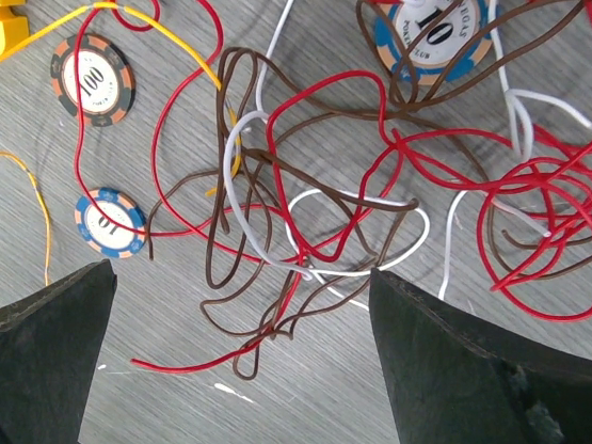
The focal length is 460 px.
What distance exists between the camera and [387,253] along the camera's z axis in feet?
0.704

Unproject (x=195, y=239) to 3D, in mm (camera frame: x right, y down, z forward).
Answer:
(-51, 9, 228)

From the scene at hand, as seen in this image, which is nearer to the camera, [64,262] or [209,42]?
[209,42]

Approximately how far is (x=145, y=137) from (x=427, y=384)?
15.9cm

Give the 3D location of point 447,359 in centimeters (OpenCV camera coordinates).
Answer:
(3.0, 2.7, 9.5)

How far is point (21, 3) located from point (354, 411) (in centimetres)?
26.3

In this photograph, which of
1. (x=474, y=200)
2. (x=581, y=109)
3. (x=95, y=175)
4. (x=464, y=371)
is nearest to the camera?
(x=464, y=371)

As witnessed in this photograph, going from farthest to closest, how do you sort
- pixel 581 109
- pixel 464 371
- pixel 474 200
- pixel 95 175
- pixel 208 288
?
pixel 208 288 > pixel 95 175 > pixel 474 200 > pixel 581 109 > pixel 464 371

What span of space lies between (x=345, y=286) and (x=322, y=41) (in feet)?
0.369

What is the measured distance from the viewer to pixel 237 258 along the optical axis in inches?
8.57

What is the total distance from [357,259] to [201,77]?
10.7cm

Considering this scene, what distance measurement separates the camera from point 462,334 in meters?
0.093

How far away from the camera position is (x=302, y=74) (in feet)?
0.595

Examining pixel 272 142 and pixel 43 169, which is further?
pixel 43 169

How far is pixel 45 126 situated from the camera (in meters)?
0.211

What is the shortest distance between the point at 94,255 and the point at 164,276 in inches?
1.66

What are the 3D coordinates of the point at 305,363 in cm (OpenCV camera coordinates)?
(0.5, 7.8, 25.6)

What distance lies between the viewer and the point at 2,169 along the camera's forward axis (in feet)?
0.747

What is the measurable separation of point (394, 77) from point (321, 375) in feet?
0.537

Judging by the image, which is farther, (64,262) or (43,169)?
(64,262)

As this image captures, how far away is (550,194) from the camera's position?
0.189 meters

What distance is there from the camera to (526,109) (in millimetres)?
176

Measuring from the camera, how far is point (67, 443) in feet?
0.357
